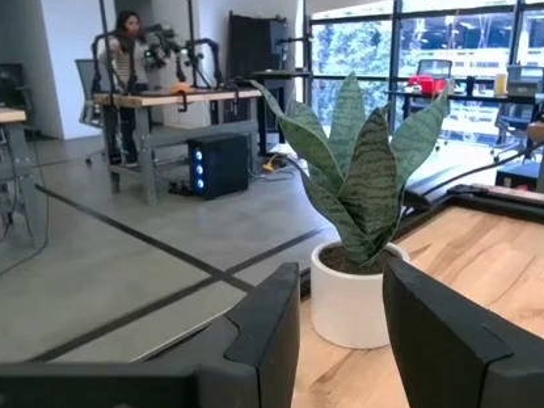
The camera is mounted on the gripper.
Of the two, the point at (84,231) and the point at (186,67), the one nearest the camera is the point at (84,231).
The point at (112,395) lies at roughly 4 cm from the camera.
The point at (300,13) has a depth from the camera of 501 cm.
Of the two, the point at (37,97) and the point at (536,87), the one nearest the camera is the point at (536,87).
